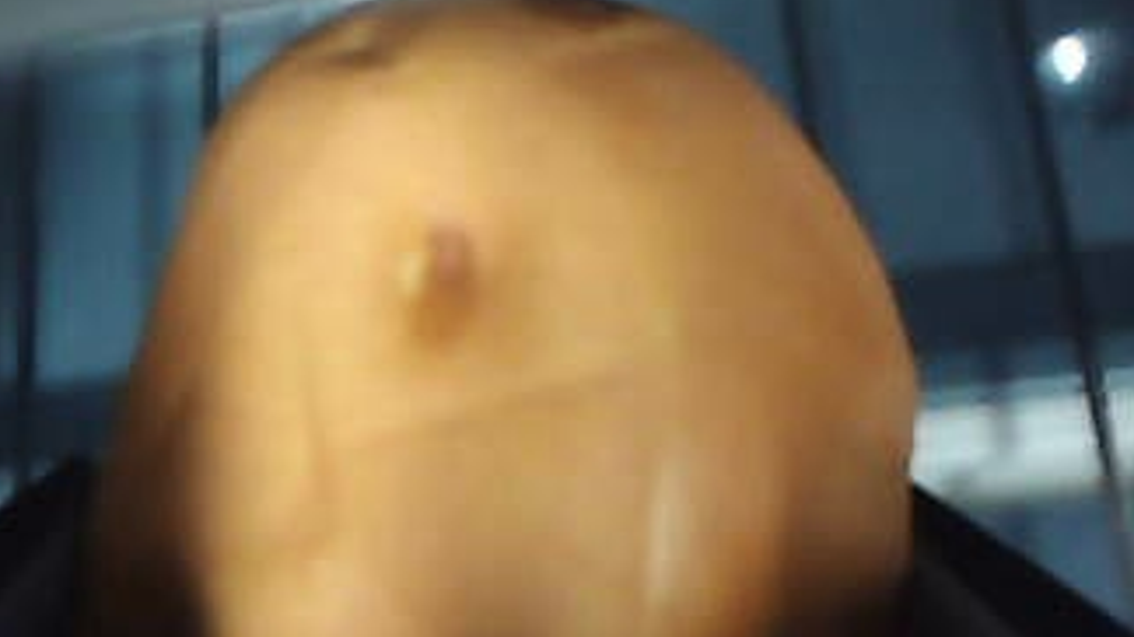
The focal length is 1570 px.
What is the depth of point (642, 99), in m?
0.100
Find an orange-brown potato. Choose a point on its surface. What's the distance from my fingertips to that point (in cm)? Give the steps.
Where the fingertips would meet: pixel (492, 495), depth ≈ 13.4 cm
Orange-brown potato: pixel (502, 530), depth ≈ 9.0 cm
Ahead = object depth − fingertip depth = 9.0 − 13.4 = -4.4 cm
Right of the fingertips ≈ 0.1 cm
Down from the fingertips ≈ -0.7 cm
Distance = √(ahead² + right² + down²) = √((-4.4)² + 0.1² + (-0.7)²) = 4.5 cm
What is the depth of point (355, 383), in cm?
9.3
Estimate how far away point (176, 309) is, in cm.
10.4
